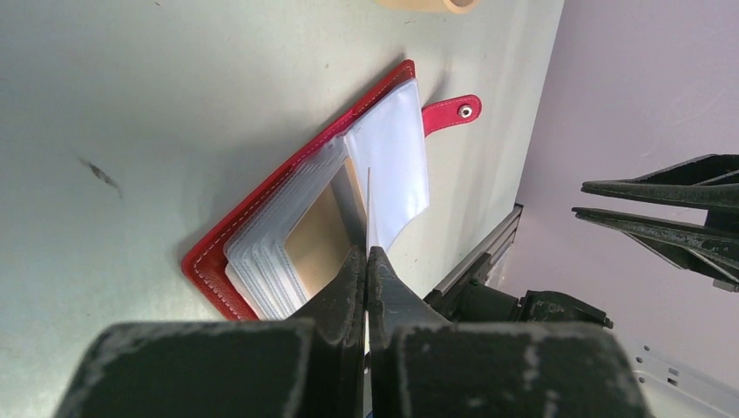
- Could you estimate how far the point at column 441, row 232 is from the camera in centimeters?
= 35.3
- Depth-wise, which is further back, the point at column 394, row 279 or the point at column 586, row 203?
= point at column 586, row 203
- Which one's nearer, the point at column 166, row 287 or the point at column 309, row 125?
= point at column 166, row 287
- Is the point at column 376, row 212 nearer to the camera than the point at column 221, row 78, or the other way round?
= point at column 221, row 78
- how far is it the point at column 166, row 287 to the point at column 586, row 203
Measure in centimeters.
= 68.0
